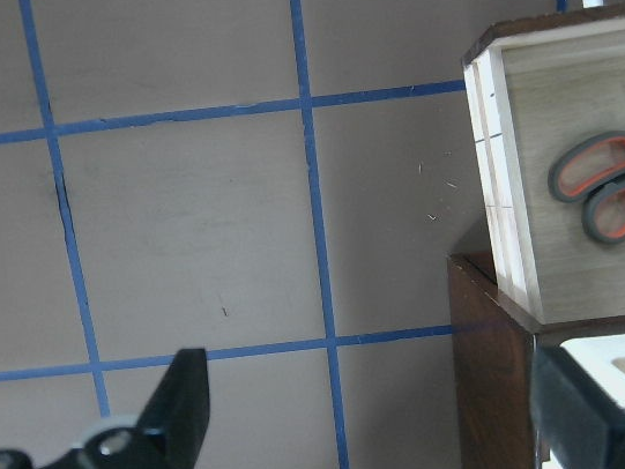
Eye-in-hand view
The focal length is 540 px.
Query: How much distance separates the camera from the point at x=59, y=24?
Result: 0.481 m
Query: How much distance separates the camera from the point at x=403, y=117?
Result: 0.490 m
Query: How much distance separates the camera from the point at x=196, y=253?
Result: 0.520 m
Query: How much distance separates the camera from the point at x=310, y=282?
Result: 0.523 m
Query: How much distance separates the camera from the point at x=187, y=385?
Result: 0.122 m
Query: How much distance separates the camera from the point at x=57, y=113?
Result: 0.497 m
